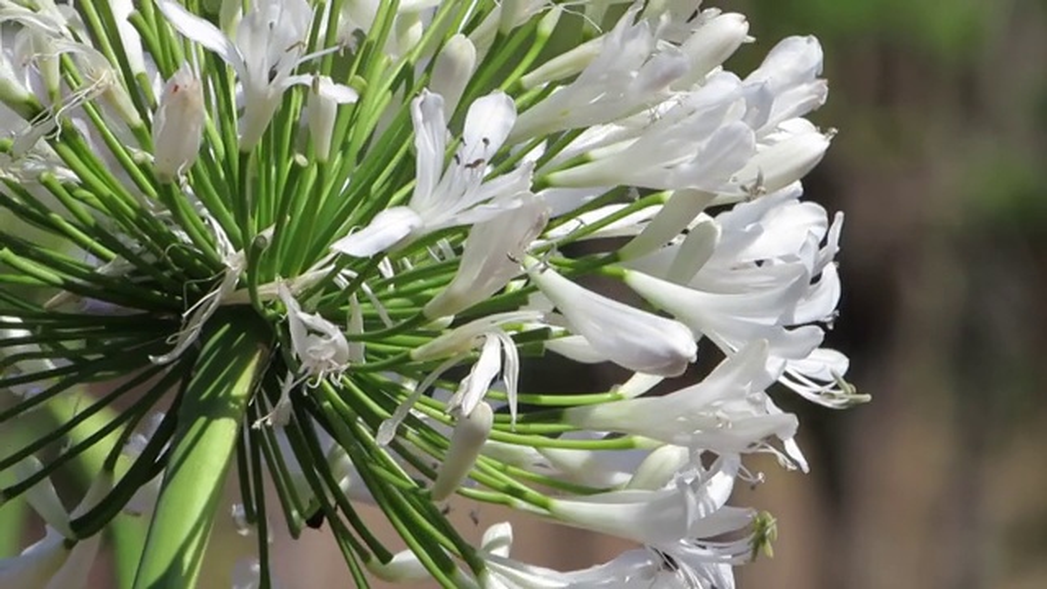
Input: From the camera's point of view, is the flower bud at column 177, row 125 more than 180 millimeters away? Reply YES or NO.
Output: YES
Input: How far off is the white flower tube at column 702, row 409 from whoever took this picture?
Output: ~461 millimeters
Input: So how far away from us is the surface at column 195, row 434 in this picture?
Output: ~448 millimeters
Input: From this vantage point, how far off is the surface at column 116, row 110?
Output: ~458 millimeters
